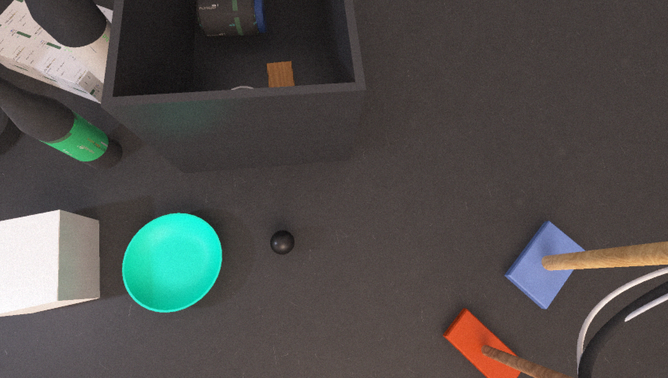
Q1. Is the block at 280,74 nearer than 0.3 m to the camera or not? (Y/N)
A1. N.

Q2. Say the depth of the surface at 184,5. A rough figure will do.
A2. 0.60 m.

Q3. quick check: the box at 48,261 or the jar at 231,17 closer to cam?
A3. The box.

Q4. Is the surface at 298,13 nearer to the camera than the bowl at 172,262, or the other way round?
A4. The bowl at 172,262.

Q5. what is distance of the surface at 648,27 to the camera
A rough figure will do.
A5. 0.70 m.

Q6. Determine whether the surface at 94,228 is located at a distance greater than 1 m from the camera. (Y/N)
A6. N.

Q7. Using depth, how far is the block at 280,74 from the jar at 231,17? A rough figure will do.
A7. 0.14 m.

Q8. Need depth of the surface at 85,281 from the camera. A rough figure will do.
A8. 0.47 m.

